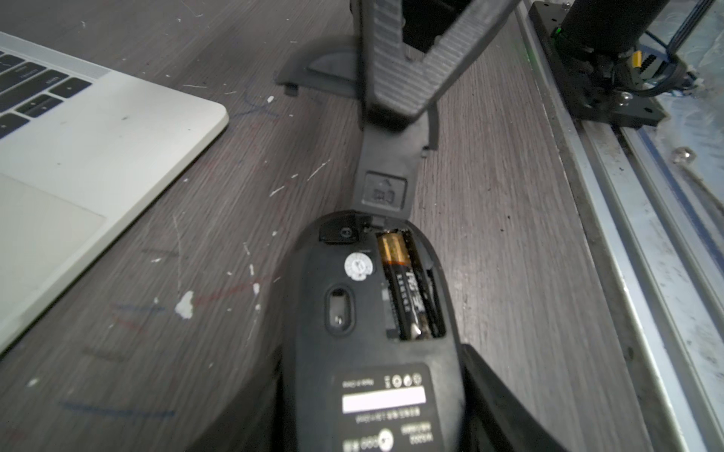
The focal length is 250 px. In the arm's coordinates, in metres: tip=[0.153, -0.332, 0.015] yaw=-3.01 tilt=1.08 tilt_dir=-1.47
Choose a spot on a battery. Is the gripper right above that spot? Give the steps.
Battery: at (408, 303)
Going straight down, the gripper lands at: (369, 359)
Offset right in the image: about 0.011 m
Offset up in the image: about 0.012 m
Image right, in the arm's axes = (cos(yaw), sin(yaw)) = (cos(-3.01), sin(-3.01)) = (-0.991, -0.131)
Image up, in the arm's axes = (-sin(yaw), cos(yaw)) = (0.131, -0.991)
Move = offset right * image right + offset up * image up = 0.011 * (-0.991, -0.131) + 0.012 * (0.131, -0.991) = (-0.009, -0.013) m
New position = tip + move = (0.153, -0.332) + (-0.009, -0.013) = (0.144, -0.345) m
Length of the move = sqrt((-0.009)^2 + (-0.013)^2) = 0.016 m
Lined up (within 0.02 m)? 0.016 < 0.02, so yes
